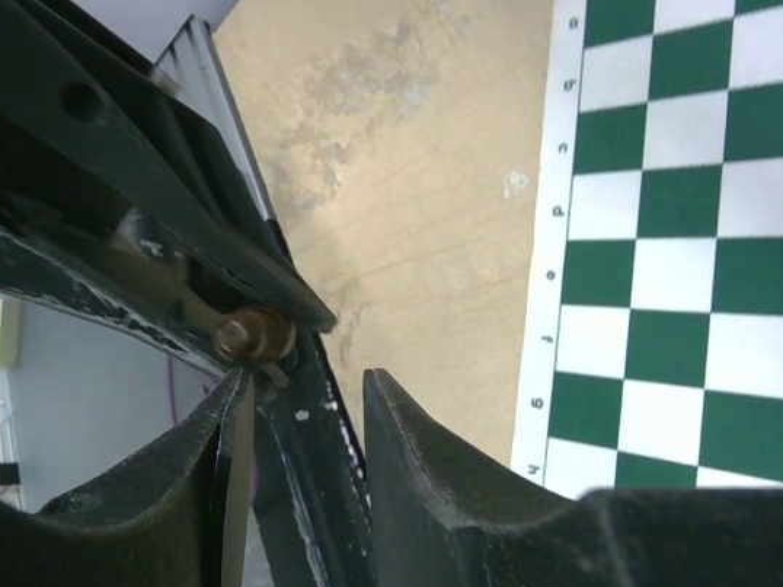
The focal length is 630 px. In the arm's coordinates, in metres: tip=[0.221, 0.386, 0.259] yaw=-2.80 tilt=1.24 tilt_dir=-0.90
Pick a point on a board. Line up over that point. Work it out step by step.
Board: at (721, 350)
Going straight down, the gripper lands at: (636, 414)
Offset right in the image ~ 0.041 m
Offset up in the image ~ 0.029 m
Image right, in the arm's axes = (cos(yaw), sin(yaw)) = (cos(-2.80), sin(-2.80)) = (-0.942, -0.335)
Image up, in the arm's axes = (-sin(yaw), cos(yaw)) = (0.335, -0.942)
Move = offset right * image right + offset up * image up = 0.041 * (-0.942, -0.335) + 0.029 * (0.335, -0.942) = (-0.029, -0.041) m
Target = tip + move = (0.221, 0.386) + (-0.029, -0.041) = (0.192, 0.345) m
Length of the move = sqrt((-0.029)**2 + (-0.041)**2) = 0.050 m
Lined up before moving (within 0.02 m)? 0.050 >= 0.02, so no
